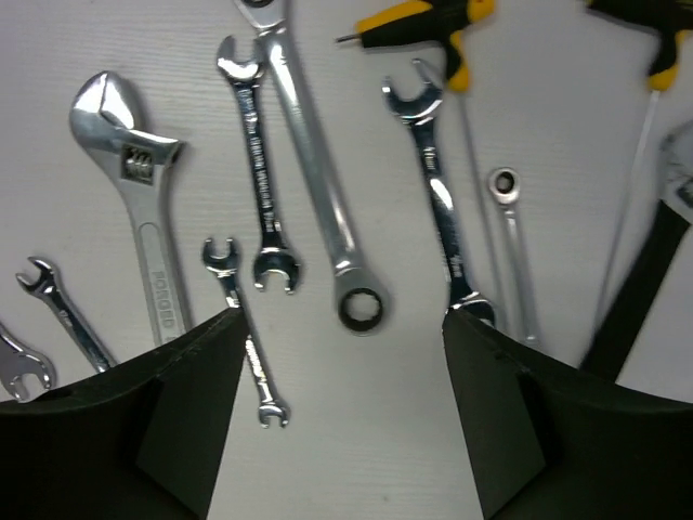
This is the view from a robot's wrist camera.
**Question:** Does a push to the left in the image carry the adjustable wrench at column 146, row 226 toward or away from the ratchet wrench at column 325, row 184?
[A] away from
[B] toward
**Answer:** [A] away from

**Question:** With a horizontal ruler's zero at the left edge of the photo, which has the smaller reading, the ratchet wrench at column 325, row 184 or the adjustable wrench at column 146, row 226?
[A] the adjustable wrench
[B] the ratchet wrench
**Answer:** [A] the adjustable wrench

